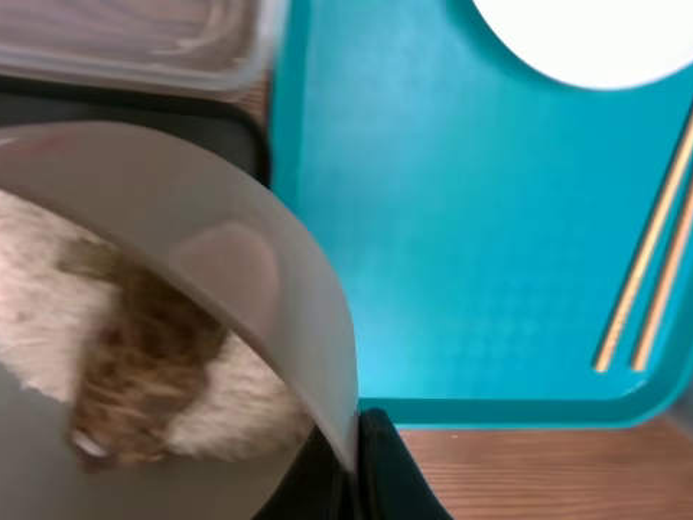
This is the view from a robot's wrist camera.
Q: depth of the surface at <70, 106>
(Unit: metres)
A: Around 0.236 metres.
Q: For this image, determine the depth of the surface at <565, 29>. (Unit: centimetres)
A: About 24.1 centimetres from the camera.
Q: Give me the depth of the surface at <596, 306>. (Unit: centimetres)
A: It's 31.4 centimetres away.
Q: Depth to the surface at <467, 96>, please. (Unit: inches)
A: I'd say 10.2 inches.
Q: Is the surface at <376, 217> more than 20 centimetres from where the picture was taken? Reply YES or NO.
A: YES
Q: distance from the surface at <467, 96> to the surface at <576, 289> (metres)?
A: My estimate is 0.148 metres.
